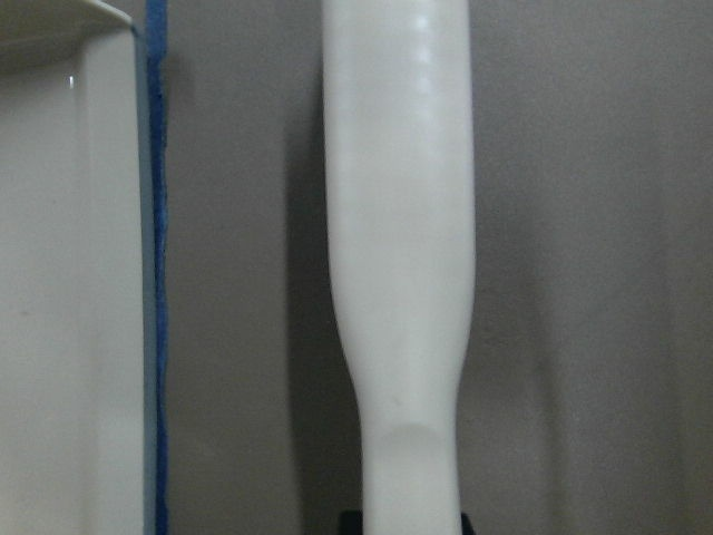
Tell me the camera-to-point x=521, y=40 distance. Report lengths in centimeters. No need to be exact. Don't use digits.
twenty-two centimetres
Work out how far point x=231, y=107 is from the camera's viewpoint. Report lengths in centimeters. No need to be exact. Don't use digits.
twenty-two centimetres
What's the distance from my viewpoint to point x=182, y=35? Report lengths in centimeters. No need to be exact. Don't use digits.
twenty-two centimetres
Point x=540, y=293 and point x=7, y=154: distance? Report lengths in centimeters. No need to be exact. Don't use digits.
twenty-four centimetres
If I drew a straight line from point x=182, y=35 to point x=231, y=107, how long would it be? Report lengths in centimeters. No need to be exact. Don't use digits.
four centimetres
